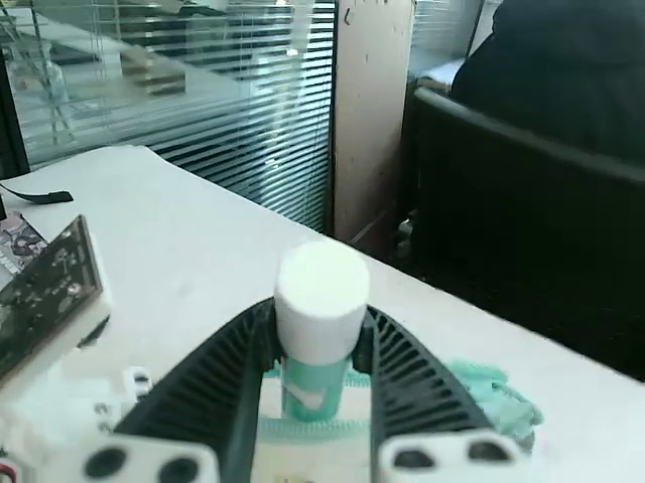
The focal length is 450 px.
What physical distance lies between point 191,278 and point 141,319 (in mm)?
63

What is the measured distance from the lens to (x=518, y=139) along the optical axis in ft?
1.912

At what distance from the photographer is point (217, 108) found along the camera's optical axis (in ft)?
3.313

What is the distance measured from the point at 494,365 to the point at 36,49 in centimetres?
75.8

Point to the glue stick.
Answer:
[320,283]

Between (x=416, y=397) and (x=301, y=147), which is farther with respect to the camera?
(x=301, y=147)

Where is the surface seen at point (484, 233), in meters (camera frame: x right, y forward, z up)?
(0.239, 0.718, 0.012)

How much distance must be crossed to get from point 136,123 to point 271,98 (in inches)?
14.42

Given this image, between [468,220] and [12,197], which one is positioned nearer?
[12,197]

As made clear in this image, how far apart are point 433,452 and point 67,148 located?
83.4 cm

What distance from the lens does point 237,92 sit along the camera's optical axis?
3.406 feet

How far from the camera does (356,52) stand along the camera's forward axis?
1.234m

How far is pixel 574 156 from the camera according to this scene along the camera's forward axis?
55.1 cm

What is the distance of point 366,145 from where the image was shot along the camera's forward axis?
1471 millimetres

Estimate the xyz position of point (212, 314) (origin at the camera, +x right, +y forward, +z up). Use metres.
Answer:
(-0.107, 0.405, -0.065)

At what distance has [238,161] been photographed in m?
1.127

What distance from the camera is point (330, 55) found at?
1240 millimetres
